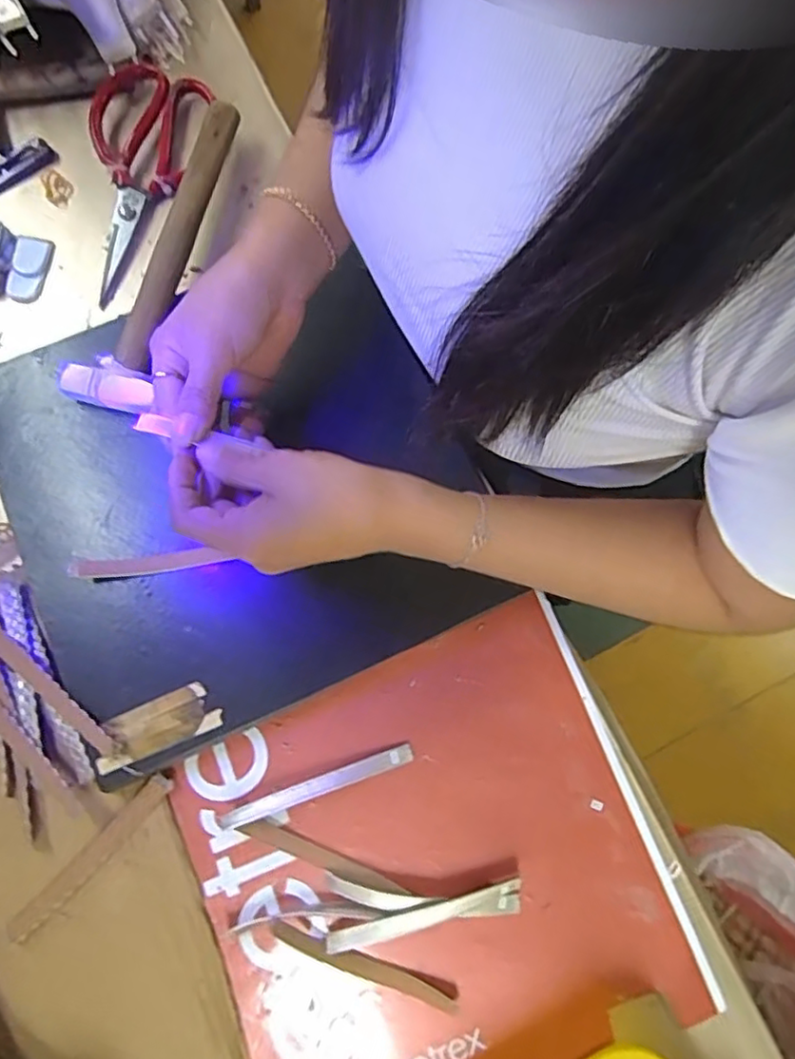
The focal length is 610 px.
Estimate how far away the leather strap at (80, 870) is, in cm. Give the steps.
Opposite edges: (168, 779), (10, 942)
Real size across the view ≈ 14.7 cm
Size in pixels = √((168 − 10)² + (942 − 779)²) = 227 px
Depth = focal length × real size ÷ size in pixels = 610 × 14.7 ÷ 227 = 39.5 cm
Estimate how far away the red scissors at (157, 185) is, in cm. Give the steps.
Opposite edges: (196, 78), (100, 309)
Real size across the view ≈ 19.6 cm
Size in pixels = √((196 − 100)² + (309 − 78)²) = 250 px
Depth = focal length × real size ÷ size in pixels = 610 × 19.6 ÷ 250 = 47.8 cm
